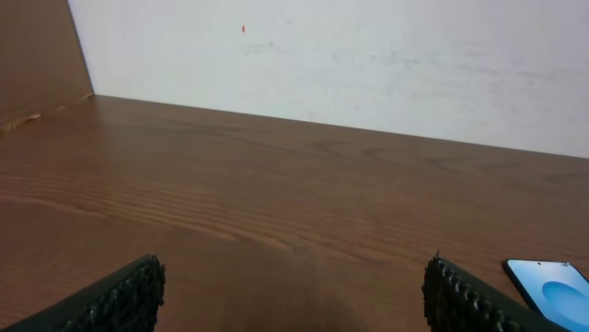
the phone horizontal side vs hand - Right.
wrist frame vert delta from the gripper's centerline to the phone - Down 16.4 centimetres.
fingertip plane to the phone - 14.4 centimetres.
